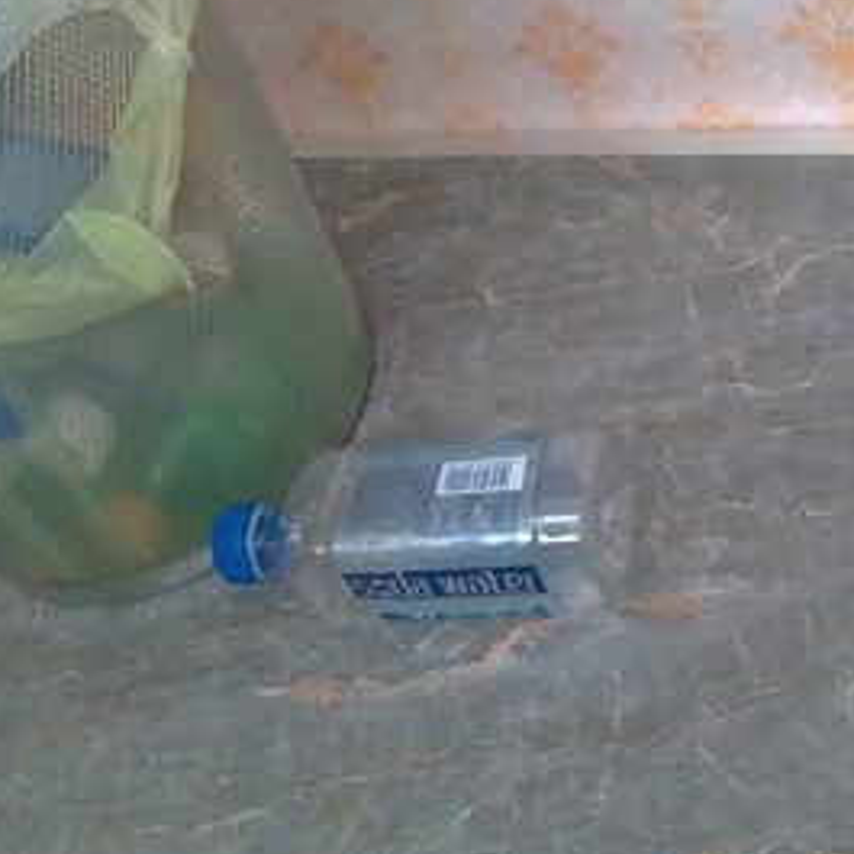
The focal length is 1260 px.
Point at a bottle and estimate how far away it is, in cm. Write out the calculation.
Pixel: (501, 530)
Endpoints: (418, 447), (427, 624)
Size in the image = sqrt((427 - 418)^2 + (624 - 447)^2) = 177 px
Physical size: about 6.5 cm
Depth = focal length * physical size / size in the image = 1260 * 6.5 / 177 = 46.3 cm
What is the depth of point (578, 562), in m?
0.43
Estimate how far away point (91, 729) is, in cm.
50.2
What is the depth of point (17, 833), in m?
0.48
